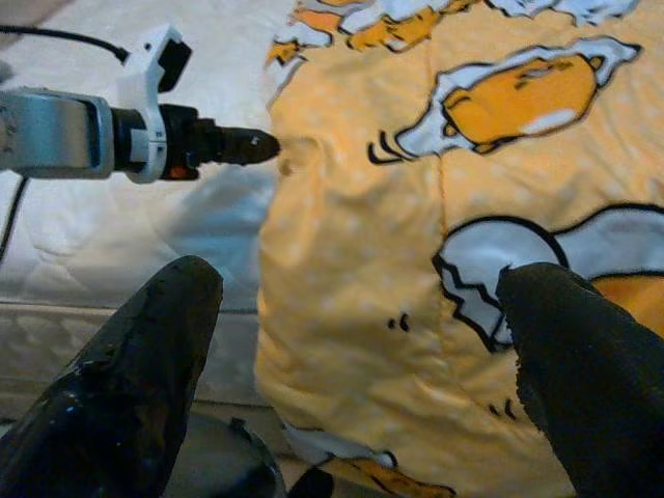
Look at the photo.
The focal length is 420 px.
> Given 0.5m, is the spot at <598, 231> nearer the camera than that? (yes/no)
yes
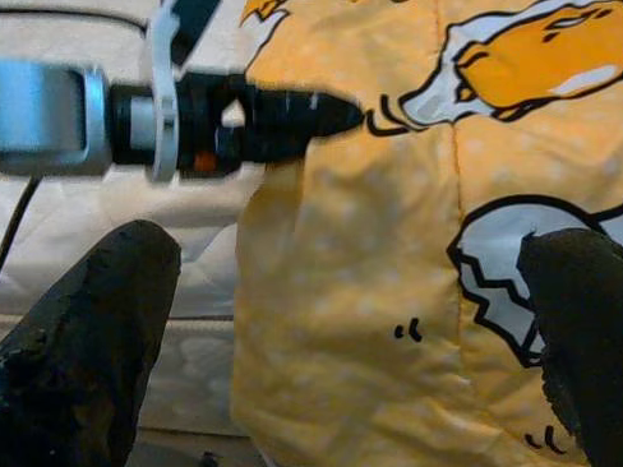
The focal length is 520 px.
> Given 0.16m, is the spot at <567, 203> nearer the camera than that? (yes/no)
no
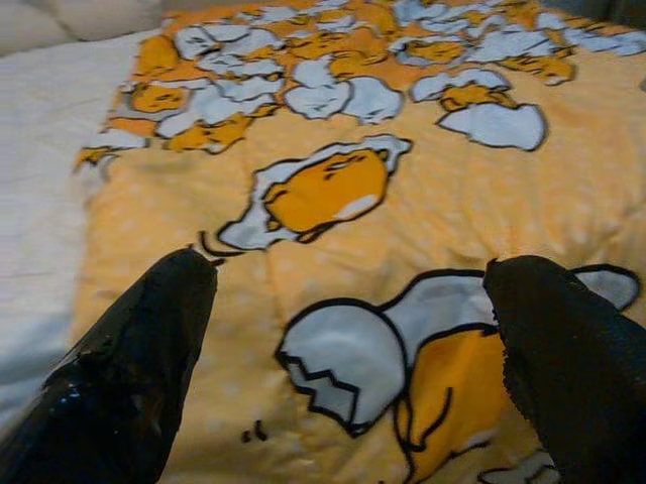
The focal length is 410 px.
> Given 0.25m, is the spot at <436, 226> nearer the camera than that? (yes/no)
no
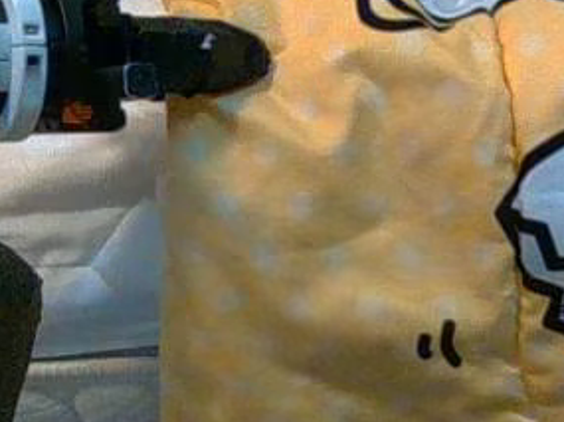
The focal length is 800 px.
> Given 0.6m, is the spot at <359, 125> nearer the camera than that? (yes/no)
yes
